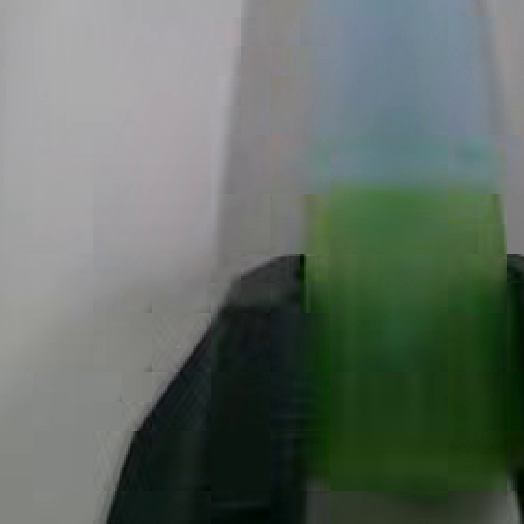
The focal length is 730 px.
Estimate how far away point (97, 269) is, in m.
0.111
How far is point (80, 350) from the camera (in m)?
0.105
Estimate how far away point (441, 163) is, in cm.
9.3
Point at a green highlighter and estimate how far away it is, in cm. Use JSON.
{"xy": [417, 389], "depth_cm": 8.1}
